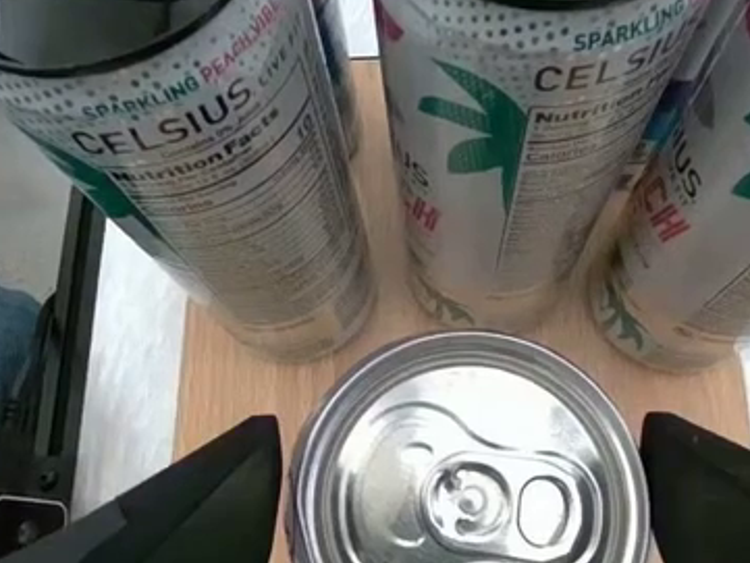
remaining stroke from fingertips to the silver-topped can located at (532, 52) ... 0.009 m
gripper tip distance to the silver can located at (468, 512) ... 0.009 m
